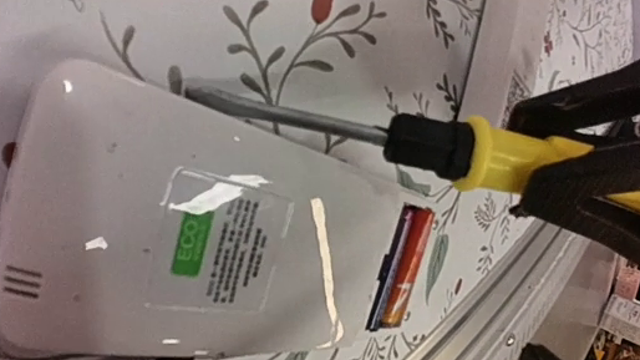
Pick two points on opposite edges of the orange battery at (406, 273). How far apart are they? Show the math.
True size ~ 4.3 cm
Opposite edges: (390, 327), (426, 209)
Apparent size = sqrt((426 - 390)**2 + (327 - 209)**2) = 123 px
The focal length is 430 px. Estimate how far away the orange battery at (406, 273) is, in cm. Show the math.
Depth = focal length * true size / apparent size = 430 * 4.3 / 123 = 15.0 cm
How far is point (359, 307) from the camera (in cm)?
12.4
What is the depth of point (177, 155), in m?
0.075
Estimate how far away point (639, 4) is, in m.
0.576
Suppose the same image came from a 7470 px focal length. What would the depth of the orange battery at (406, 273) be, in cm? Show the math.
Depth = focal length * true size / apparent size = 7470 * 4.3 / 123 = 261.1 cm
